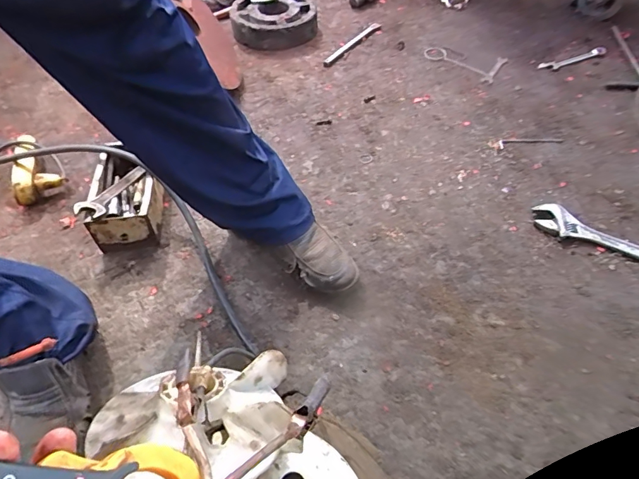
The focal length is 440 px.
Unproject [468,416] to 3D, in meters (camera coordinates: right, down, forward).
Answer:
(0.203, 0.240, 0.590)

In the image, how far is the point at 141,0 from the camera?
459 mm

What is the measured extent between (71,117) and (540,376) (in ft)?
3.601

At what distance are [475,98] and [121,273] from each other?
33.68 inches

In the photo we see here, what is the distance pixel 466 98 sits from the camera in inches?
40.02

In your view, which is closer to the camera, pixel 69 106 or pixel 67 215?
pixel 67 215

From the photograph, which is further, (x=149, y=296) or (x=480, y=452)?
(x=149, y=296)

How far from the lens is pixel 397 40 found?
1237 millimetres

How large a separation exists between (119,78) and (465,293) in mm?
584

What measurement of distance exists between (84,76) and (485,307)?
2.119 feet

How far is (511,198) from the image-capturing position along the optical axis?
83.8 cm

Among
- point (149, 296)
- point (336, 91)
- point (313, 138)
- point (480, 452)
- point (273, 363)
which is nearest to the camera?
point (273, 363)

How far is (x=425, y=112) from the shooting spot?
3.333ft

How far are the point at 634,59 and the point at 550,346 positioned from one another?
3.187ft

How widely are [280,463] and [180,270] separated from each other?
42.7cm

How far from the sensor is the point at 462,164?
2.958 ft

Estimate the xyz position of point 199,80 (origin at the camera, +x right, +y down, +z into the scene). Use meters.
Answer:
(-0.154, -0.204, 0.561)

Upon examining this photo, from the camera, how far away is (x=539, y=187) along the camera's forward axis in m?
0.856

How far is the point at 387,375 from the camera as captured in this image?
2.037ft

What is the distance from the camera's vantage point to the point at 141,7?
0.462 meters

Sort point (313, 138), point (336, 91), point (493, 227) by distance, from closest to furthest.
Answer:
1. point (493, 227)
2. point (313, 138)
3. point (336, 91)

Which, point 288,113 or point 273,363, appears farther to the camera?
point 288,113

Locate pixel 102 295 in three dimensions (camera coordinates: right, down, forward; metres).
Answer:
(-0.354, 0.091, 0.714)
